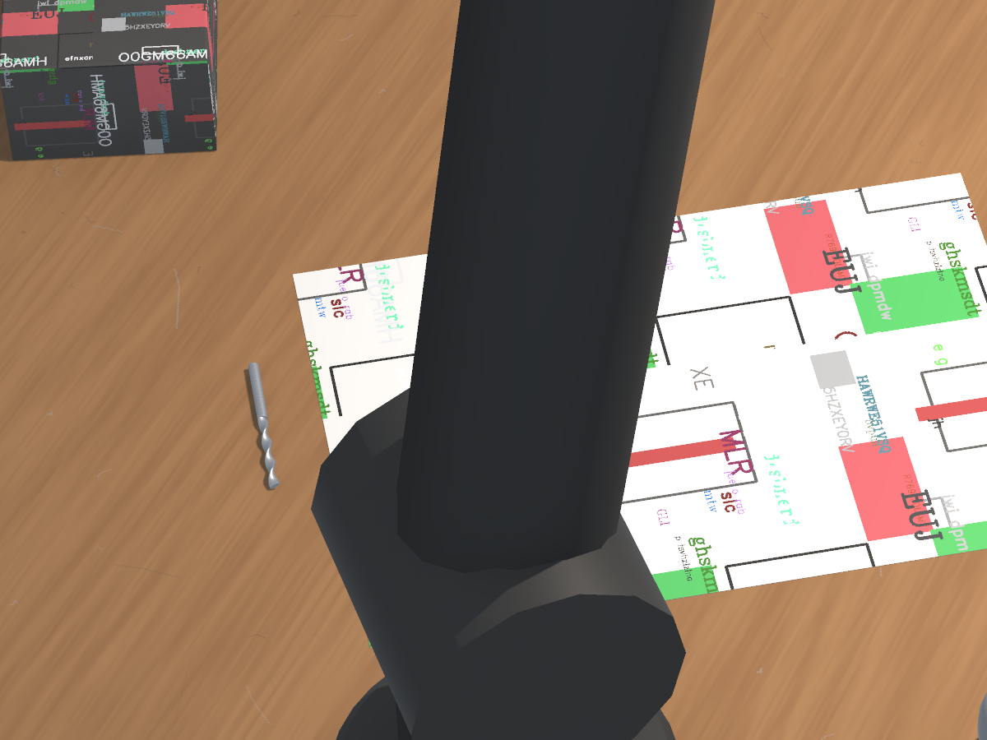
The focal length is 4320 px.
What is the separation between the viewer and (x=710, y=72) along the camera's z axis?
1945mm

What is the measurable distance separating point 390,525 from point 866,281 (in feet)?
1.285

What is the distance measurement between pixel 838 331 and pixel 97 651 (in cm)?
34.8

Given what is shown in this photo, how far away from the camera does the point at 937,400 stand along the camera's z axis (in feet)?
5.933

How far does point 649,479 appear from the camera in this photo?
1.784m

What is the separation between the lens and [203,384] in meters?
1.827

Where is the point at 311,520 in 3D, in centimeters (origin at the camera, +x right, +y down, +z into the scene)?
(-7.5, 6.2, 177.5)

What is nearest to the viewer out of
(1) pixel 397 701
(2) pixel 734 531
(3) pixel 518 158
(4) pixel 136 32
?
(3) pixel 518 158

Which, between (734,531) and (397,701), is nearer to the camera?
(397,701)

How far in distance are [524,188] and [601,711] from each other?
0.248 meters

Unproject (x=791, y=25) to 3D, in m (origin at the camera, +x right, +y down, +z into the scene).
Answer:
(0.136, -0.157, 1.964)

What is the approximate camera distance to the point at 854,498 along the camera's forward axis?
1774 mm

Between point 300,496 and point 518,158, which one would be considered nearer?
point 518,158

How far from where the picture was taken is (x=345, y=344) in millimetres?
1840

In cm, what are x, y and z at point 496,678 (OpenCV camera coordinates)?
(0.1, 10.8, 150.6)

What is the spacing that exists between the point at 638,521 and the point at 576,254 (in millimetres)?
393

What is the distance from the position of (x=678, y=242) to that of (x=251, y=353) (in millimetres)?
193

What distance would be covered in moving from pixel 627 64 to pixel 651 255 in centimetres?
9.5

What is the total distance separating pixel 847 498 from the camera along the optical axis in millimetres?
1774

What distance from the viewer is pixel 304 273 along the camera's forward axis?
1.868 meters

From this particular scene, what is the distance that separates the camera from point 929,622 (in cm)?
173.0

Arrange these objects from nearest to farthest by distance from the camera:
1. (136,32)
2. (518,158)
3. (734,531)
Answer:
1. (518,158)
2. (734,531)
3. (136,32)
